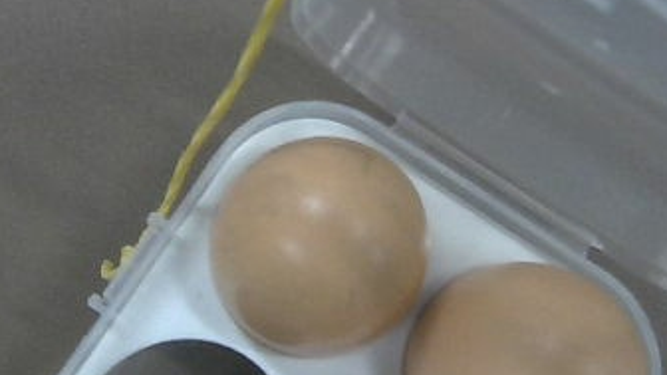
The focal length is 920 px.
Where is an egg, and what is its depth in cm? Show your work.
Position in the image: (318, 249)
Edges: (318, 137), (318, 354)
Size in pixels = 354 − 137 = 217 px
Actual size ≈ 3.9 cm
Depth = focal length × actual size / size in pixels = 920 × 3.9 / 217 = 16.5 cm
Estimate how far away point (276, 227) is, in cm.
16.2
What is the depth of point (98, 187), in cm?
21.3
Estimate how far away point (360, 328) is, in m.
0.17
